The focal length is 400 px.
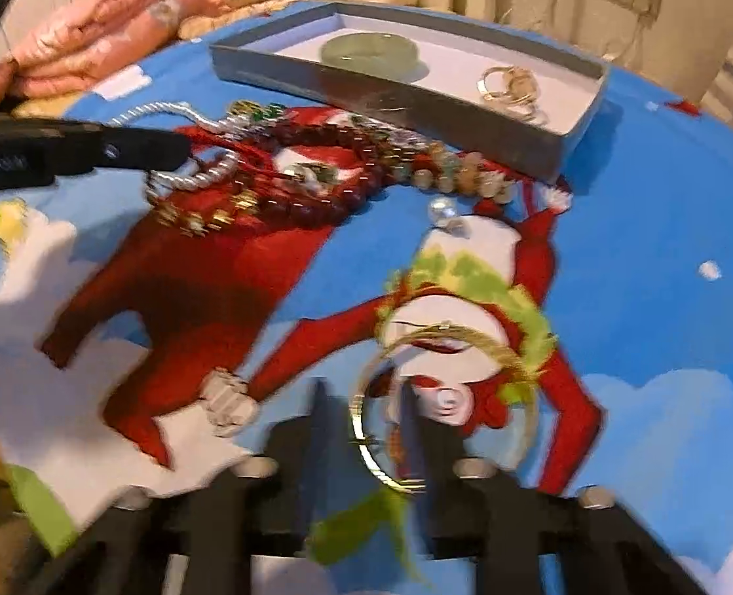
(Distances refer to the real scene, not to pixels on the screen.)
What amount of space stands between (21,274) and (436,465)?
0.24 metres

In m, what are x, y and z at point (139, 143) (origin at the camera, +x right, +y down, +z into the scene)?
(-0.094, -0.064, 0.140)

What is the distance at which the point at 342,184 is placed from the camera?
0.19m

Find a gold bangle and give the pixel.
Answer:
(444, 404)

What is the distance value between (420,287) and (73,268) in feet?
0.57

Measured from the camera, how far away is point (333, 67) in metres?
0.22

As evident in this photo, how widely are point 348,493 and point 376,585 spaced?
3.0 cm

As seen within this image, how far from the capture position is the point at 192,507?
0.06m

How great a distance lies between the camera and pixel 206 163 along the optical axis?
0.705 feet

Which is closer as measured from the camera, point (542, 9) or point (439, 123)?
point (439, 123)

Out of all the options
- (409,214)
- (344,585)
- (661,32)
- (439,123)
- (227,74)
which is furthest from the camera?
(661,32)

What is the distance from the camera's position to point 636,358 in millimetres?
133

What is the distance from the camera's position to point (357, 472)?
4.55 inches

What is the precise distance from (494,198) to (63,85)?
1250 mm

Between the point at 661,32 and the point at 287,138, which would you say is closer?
the point at 287,138

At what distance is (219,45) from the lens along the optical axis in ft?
0.92

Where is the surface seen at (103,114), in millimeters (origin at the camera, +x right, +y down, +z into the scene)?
(-239, -167, 284)

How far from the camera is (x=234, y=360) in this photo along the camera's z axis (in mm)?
138
